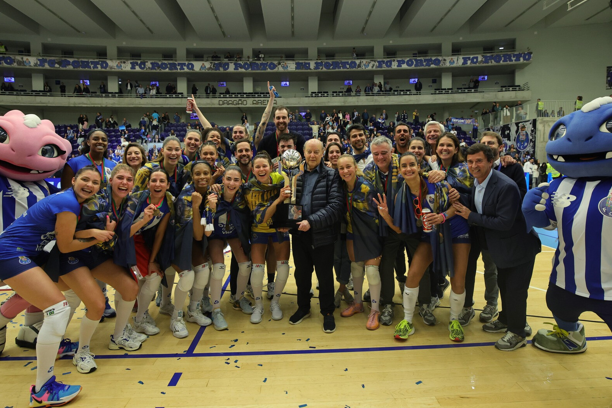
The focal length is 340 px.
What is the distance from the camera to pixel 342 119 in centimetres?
2359

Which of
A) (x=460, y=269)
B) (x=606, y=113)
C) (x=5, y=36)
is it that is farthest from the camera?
(x=5, y=36)

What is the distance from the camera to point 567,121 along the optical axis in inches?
106

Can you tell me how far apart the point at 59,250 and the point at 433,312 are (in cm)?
399

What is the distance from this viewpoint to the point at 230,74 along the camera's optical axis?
27.8m

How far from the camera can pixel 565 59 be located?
24280mm

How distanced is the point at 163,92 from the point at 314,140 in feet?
96.6

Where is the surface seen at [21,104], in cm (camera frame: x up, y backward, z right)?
(739, -2434, -2095)

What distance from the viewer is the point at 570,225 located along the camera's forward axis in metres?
2.53

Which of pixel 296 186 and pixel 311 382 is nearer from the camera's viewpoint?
pixel 311 382

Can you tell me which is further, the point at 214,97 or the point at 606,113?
the point at 214,97

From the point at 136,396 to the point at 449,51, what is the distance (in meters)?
30.2

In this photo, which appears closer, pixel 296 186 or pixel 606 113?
pixel 606 113

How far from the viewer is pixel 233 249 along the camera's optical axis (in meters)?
3.92

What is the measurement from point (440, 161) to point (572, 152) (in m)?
1.32

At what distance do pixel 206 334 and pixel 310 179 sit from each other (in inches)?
78.7

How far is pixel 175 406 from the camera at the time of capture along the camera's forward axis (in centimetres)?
254

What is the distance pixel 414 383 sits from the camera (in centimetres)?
278

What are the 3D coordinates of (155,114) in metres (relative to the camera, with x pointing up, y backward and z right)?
(7.04, -25.87, -11.73)

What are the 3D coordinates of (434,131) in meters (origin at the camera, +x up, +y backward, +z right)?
(0.94, -4.28, 1.65)

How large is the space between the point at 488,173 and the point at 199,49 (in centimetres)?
2914

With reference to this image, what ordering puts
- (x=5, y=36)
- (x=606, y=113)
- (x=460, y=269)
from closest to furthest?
(x=606, y=113), (x=460, y=269), (x=5, y=36)

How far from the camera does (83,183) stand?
262cm
